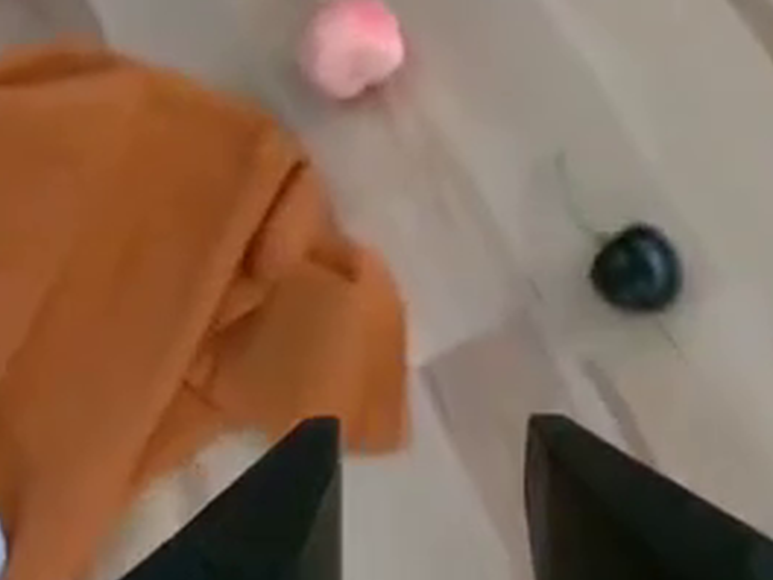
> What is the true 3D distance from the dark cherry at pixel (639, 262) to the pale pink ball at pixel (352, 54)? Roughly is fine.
approx 107mm
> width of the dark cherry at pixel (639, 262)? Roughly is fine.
My estimate is 24mm.
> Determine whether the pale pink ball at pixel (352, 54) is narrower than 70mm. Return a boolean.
true
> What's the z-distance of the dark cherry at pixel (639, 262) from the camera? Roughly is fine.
256mm from the camera.
